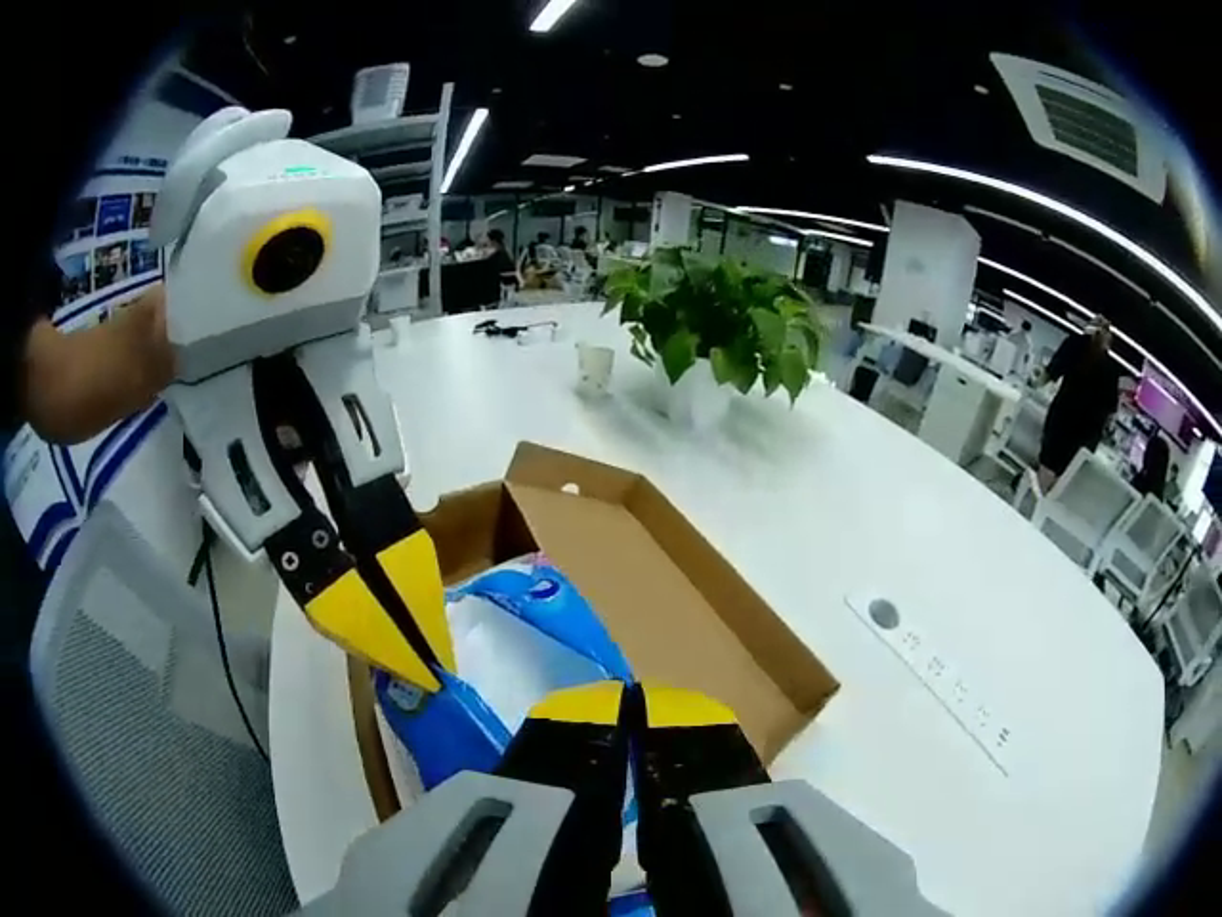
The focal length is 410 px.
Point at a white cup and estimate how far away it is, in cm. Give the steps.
Location: (596, 362)
Endpoints: (595, 346), (595, 396)
Apparent size = 396 − 346 = 50 px
Real size ≈ 9.5 cm
Depth = focal length × real size / apparent size = 410 × 9.5 / 50 = 77.9 cm
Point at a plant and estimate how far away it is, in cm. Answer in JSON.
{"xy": [690, 306], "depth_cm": 52.8}
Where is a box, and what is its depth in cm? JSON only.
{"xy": [680, 612], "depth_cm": 32.4}
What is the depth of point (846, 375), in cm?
357.6
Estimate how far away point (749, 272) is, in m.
0.51
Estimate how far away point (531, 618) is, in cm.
13.6
